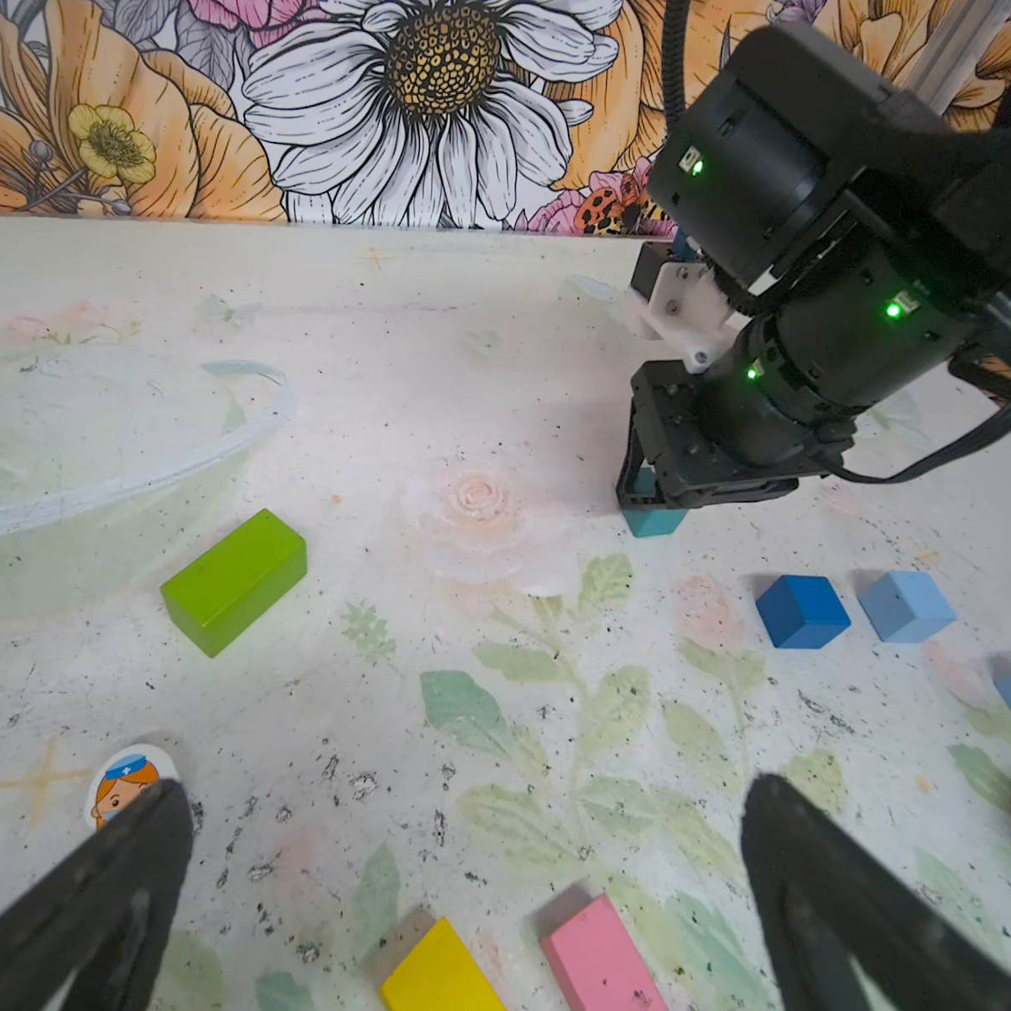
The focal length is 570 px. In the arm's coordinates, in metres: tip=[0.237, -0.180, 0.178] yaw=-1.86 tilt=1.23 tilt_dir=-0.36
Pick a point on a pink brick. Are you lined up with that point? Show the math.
Pink brick: pixel (598, 961)
Going straight down, the gripper lands at: (381, 956)
Offset right in the picture ≈ 0.079 m
Offset up in the picture ≈ -0.002 m
Picture right, in the arm's axes = (cos(yaw), sin(yaw)) = (cos(-1.86), sin(-1.86)) = (-0.285, -0.958)
Picture up, in the arm's axes = (-sin(yaw), cos(yaw)) = (0.958, -0.285)
Move = offset right × picture right + offset up × picture up = 0.079 × (-0.285, -0.958) + (-0.002) × (0.958, -0.285) = (-0.024, -0.075) m
Target = tip + move = (0.237, -0.180) + (-0.024, -0.075) = (0.213, -0.255) m
Distance to move = √((-0.024)² + (-0.075)²) = 0.079 m
Lined up (within 0.02 m)? 0.079 ≥ 0.02, so no
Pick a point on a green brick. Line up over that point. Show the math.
Green brick: pixel (234, 579)
Going straight down, the gripper lands at: (381, 956)
Offset right in the picture ≈ -0.082 m
Offset up in the picture ≈ 0.126 m
Picture right, in the arm's axes = (cos(yaw), sin(yaw)) = (cos(-1.86), sin(-1.86)) = (-0.285, -0.958)
Picture up, in the arm's axes = (-sin(yaw), cos(yaw)) = (0.958, -0.285)
Move = offset right × picture right + offset up × picture up = -0.082 × (-0.285, -0.958) + 0.126 × (0.958, -0.285) = (0.144, 0.043) m
Target = tip + move = (0.237, -0.180) + (0.144, 0.043) = (0.381, -0.137) m
Distance to move = √(0.144² + 0.043²) = 0.150 m
Lined up to begin with (within 0.02 m)? 0.150 ≥ 0.02, so no
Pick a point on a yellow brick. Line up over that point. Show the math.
Yellow brick: pixel (442, 971)
Going straight down, the gripper lands at: (381, 956)
Offset right in the picture ≈ 0.020 m
Offset up in the picture ≈ -0.005 m
Picture right, in the arm's axes = (cos(yaw), sin(yaw)) = (cos(-1.86), sin(-1.86)) = (-0.285, -0.958)
Picture up, in the arm's axes = (-sin(yaw), cos(yaw)) = (0.958, -0.285)
Move = offset right × picture right + offset up × picture up = 0.020 × (-0.285, -0.958) + (-0.005) × (0.958, -0.285) = (-0.010, -0.018) m
Target = tip + move = (0.237, -0.180) + (-0.010, -0.018) = (0.227, -0.198) m
Distance to move = √((-0.010)² + (-0.018)²) = 0.021 m
Lined up to begin with (within 0.02 m)? 0.021 ≥ 0.02, so no
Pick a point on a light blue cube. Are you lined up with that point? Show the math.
Light blue cube: pixel (906, 605)
Going straight down, the gripper lands at: (381, 956)
Offset right in the picture ≈ 0.293 m
Offset up in the picture ≈ 0.155 m
Picture right, in the arm's axes = (cos(yaw), sin(yaw)) = (cos(-1.86), sin(-1.86)) = (-0.285, -0.958)
Picture up, in the arm's axes = (-sin(yaw), cos(yaw)) = (0.958, -0.285)
Move = offset right × picture right + offset up × picture up = 0.293 × (-0.285, -0.958) + 0.155 × (0.958, -0.285) = (0.065, -0.325) m
Target = tip + move = (0.237, -0.180) + (0.065, -0.325) = (0.302, -0.505) m
Distance to move = √(0.065² + (-0.325)²) = 0.331 m
Lined up (within 0.02 m)? 0.331 ≥ 0.02, so no
